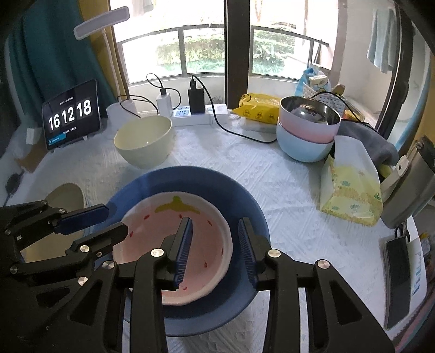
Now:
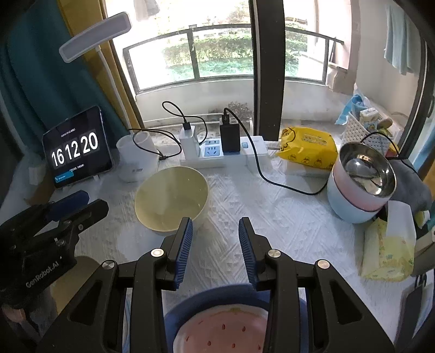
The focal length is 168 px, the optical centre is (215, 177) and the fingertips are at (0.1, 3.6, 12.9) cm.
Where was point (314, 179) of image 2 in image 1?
[268, 134]
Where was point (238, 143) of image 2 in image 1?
[203, 105]
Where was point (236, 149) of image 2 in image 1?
[202, 110]
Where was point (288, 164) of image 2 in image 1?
[245, 122]
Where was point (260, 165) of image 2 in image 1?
[218, 118]
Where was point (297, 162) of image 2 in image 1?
[253, 119]
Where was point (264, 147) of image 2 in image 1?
[225, 110]
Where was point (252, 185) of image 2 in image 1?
[212, 135]
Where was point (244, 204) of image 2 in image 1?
[203, 147]
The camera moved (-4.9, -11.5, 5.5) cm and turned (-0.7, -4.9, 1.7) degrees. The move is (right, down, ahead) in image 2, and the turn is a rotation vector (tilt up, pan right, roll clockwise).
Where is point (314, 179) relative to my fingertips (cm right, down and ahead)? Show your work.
Match in image 1: (268, 134)
Lens distortion: too large to triangulate
Estimated depth ≈ 30.0 cm
Right of the camera ≈ 20.4 cm
Down from the camera ≈ 0.5 cm
From the fingertips = (right, down, depth) − fingertips = (20.4, 0.5, 30.0) − (0.1, 3.6, 12.9) = (20.3, -3.1, 17.1) cm
Would closing now pinch that exact spot? no
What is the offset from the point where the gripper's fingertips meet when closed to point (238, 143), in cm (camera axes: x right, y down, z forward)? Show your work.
Match in image 1: (203, 105)
Lens distortion: too large to triangulate
Estimated depth ≈ 32.8 cm
Right of the camera ≈ 4.6 cm
Down from the camera ≈ -6.8 cm
From the fingertips = (right, down, depth) − fingertips = (4.6, -6.8, 32.8) − (0.1, 3.6, 12.9) = (4.5, -10.4, 19.9) cm
Would closing now pinch that exact spot? no
